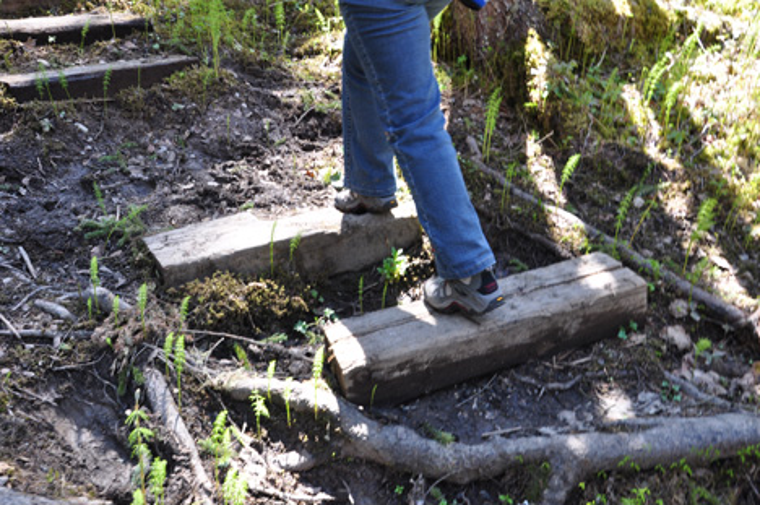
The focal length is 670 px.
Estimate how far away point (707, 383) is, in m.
3.275
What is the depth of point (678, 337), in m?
3.471
